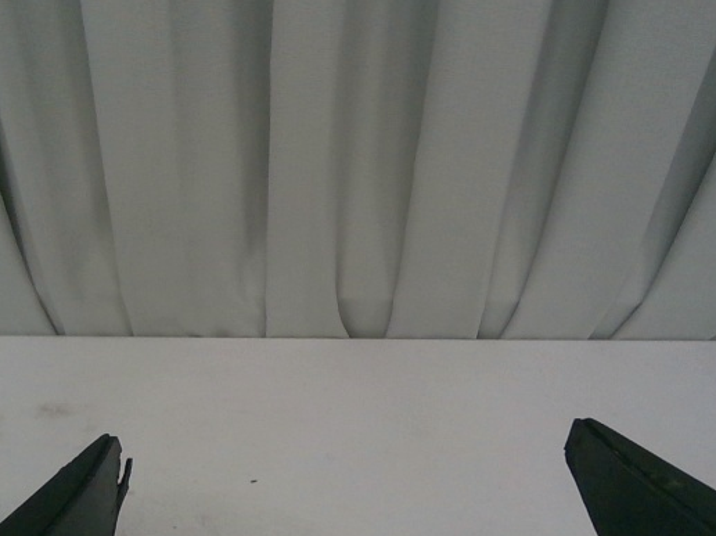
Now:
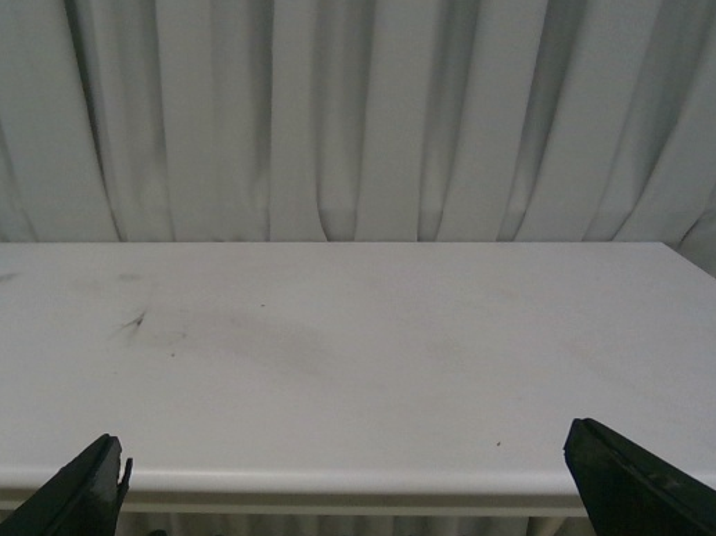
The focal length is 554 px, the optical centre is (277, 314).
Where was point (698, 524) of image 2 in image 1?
on the gripper
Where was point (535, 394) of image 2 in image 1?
[534, 394]
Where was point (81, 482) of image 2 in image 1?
on the gripper
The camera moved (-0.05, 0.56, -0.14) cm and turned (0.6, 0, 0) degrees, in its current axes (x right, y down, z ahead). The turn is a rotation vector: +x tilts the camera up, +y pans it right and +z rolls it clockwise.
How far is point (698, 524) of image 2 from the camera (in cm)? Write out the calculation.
In image 1: it moves with the camera, so can't triangulate
Estimated depth: about 7.1 cm
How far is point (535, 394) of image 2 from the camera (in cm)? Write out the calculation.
In image 1: (534, 394)
Lens distortion: small
Corrected for the turn = (534, 394) rotated by (-0.6, 0, 0) degrees = (534, 400)
Disparity in y = 400 - 394 = 6 px, too small to triangulate
Estimated depth: about 51.8 cm
